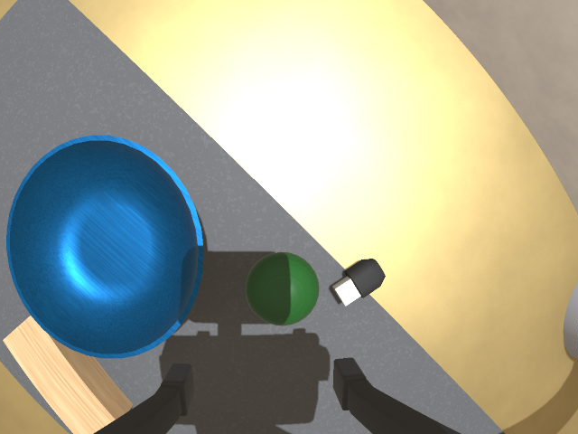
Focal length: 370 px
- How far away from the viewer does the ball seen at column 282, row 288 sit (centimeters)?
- 18.8 cm
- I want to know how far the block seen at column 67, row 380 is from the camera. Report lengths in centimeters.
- 19.3 cm
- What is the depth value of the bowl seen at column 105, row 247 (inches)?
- 8.6 in
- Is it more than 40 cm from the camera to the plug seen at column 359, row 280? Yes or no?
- no
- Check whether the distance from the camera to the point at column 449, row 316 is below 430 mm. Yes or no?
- yes
